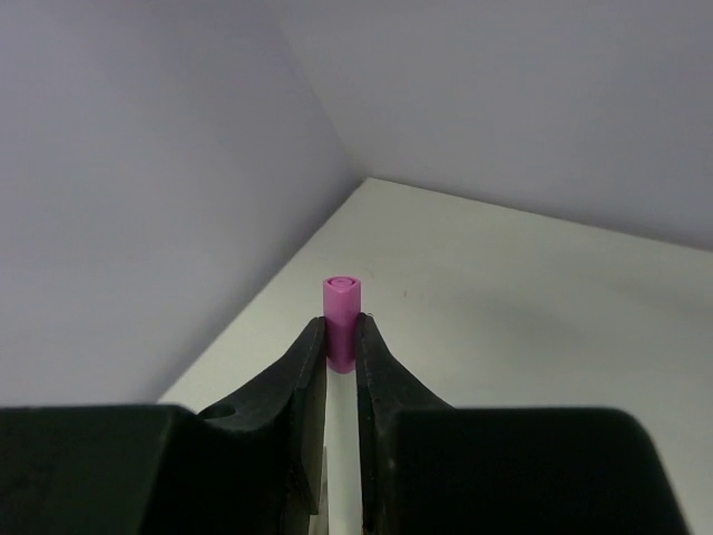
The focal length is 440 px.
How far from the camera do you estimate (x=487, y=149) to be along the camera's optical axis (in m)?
0.433

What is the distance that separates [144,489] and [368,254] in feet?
1.593

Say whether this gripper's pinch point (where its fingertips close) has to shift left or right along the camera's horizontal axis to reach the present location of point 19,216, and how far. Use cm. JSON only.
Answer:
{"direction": "left", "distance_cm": 29.6}

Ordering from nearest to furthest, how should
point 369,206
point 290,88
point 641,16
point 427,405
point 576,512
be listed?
1. point 576,512
2. point 427,405
3. point 641,16
4. point 290,88
5. point 369,206

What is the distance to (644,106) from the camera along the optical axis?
305 mm

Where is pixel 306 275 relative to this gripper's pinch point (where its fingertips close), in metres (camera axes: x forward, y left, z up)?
(0.388, 0.058, 0.013)

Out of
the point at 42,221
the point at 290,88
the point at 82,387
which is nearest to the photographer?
the point at 42,221

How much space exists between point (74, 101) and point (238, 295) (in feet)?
0.874

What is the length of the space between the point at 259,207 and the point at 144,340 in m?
0.201

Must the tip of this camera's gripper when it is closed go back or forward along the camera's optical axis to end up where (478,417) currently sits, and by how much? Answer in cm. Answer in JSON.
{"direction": "back", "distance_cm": 11.6}

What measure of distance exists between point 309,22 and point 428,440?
0.504 m

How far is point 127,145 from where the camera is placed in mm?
429

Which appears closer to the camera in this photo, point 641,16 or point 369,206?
point 641,16

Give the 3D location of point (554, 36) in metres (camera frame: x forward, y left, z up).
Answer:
(0.308, -0.138, 0.166)

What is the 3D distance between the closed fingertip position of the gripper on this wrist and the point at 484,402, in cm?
22.9

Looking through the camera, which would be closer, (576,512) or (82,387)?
(576,512)

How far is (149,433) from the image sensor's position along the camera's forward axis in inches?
1.30

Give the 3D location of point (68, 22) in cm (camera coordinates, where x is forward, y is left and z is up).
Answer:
(37.6, 25.1, 21.4)

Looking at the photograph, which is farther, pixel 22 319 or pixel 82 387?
pixel 82 387

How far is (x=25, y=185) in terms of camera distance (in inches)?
15.11

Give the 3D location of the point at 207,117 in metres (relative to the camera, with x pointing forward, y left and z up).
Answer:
(0.474, 0.163, 0.166)

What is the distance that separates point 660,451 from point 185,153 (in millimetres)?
483

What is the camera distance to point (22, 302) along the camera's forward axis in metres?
0.403

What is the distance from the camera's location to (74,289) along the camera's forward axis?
1.406 ft

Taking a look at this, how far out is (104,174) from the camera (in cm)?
42.2

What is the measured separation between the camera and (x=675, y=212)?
0.351 meters

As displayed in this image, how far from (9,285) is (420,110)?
423 millimetres
